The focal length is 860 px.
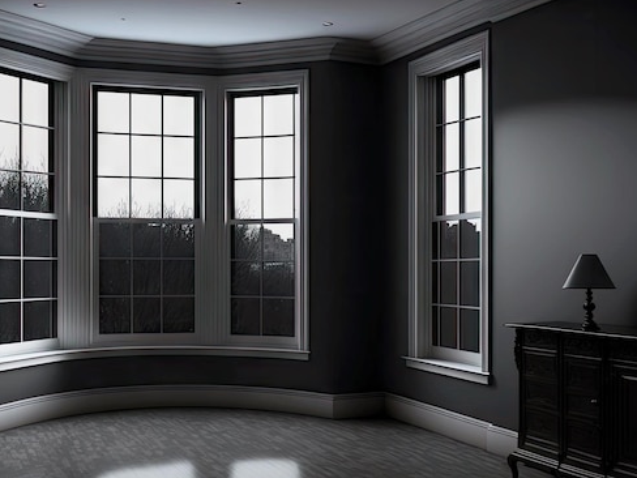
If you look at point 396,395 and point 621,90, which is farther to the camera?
point 396,395

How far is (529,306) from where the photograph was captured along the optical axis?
591cm

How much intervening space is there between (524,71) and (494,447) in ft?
8.87

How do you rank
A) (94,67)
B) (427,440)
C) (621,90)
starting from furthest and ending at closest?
(94,67), (427,440), (621,90)

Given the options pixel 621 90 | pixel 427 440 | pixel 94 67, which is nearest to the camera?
pixel 621 90

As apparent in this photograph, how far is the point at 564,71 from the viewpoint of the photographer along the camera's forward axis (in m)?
5.69

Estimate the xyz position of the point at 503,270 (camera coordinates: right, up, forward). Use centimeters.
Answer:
(134, -23, 620)

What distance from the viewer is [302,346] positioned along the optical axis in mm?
7836

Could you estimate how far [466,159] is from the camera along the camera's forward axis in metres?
6.88

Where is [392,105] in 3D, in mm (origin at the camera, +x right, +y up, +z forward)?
(667, 1210, 7752)

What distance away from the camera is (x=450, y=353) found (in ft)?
23.1

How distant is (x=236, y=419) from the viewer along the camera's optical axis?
7.44 metres

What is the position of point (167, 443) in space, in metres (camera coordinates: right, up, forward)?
(-1.14, -1.55, 6.46)

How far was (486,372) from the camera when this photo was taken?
6302mm

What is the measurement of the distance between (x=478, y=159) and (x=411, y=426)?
2.32 m

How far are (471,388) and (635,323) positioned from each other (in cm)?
176

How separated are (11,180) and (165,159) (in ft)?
4.78

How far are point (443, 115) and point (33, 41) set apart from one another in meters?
3.56

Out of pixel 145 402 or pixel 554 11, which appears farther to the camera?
pixel 145 402

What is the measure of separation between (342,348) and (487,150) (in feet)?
7.79

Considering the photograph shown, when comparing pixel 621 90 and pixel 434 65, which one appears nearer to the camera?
pixel 621 90

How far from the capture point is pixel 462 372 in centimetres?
658

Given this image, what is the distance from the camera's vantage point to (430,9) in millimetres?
6774
